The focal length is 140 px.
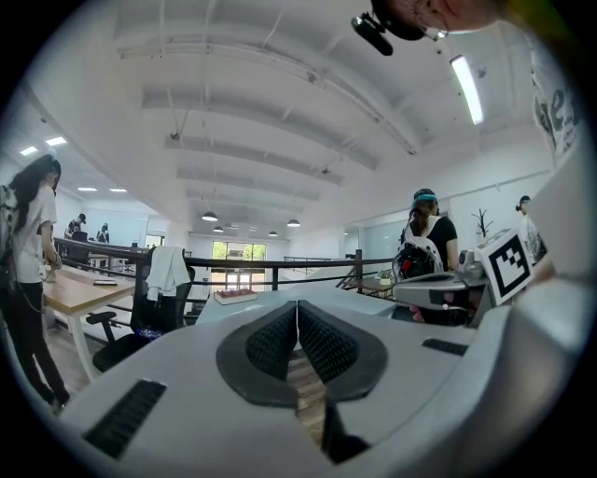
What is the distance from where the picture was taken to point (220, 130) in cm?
239.0

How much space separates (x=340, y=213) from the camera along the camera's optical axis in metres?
4.716

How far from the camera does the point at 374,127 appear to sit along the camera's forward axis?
7.386 feet

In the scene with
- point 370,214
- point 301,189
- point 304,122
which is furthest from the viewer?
point 301,189

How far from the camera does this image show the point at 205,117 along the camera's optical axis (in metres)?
1.959

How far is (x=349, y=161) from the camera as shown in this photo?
350.8 centimetres

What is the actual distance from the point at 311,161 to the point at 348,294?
3666 mm

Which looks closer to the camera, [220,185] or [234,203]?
[220,185]

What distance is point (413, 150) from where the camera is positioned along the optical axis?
2.341 metres

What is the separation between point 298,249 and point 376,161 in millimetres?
4580

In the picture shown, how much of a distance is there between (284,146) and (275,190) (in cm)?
203.3

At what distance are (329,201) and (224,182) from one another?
3.778 m

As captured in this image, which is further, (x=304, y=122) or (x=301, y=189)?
(x=301, y=189)

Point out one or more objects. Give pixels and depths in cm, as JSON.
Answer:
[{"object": "railing", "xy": [280, 266], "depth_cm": 145.8}, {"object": "red book", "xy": [236, 295], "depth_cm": 86.3}]

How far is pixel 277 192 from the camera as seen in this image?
5023 millimetres

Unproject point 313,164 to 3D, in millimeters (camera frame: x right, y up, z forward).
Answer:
(477, 2100, 3863)

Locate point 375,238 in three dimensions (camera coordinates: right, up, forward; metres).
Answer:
(3.250, -0.097, 5.452)

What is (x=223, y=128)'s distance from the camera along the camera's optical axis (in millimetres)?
2361
